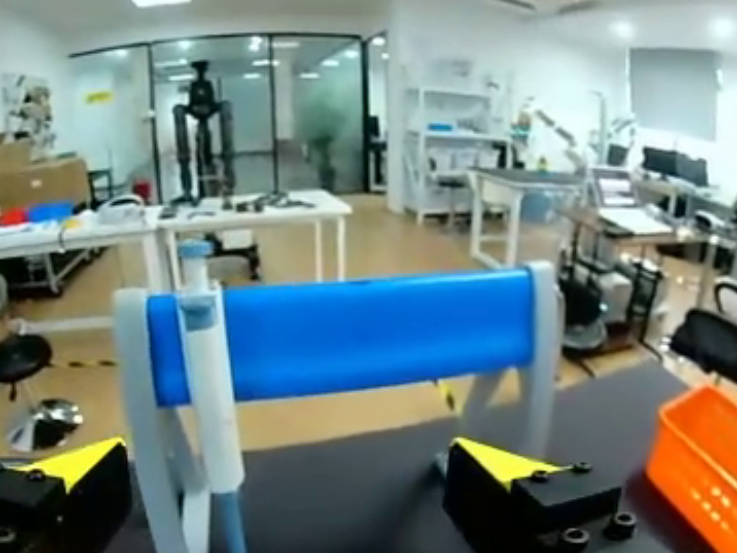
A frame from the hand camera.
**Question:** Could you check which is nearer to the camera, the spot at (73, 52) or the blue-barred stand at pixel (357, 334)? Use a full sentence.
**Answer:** In the depth comparison of the spot at (73, 52) and the blue-barred stand at pixel (357, 334), the closer one is the blue-barred stand at pixel (357, 334).

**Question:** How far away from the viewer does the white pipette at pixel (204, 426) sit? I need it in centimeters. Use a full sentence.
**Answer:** Measured from the camera, the white pipette at pixel (204, 426) is 21.8cm away.

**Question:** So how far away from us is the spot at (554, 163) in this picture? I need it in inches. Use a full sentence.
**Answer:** The camera is separated from the spot at (554, 163) by 132.5in.

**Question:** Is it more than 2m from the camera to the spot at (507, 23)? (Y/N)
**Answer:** Y

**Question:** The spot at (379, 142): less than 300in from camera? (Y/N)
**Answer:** Y

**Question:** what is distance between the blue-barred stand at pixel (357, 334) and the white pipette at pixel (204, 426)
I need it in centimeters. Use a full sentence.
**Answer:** The distance separating the blue-barred stand at pixel (357, 334) and the white pipette at pixel (204, 426) is roughly 10.7cm.

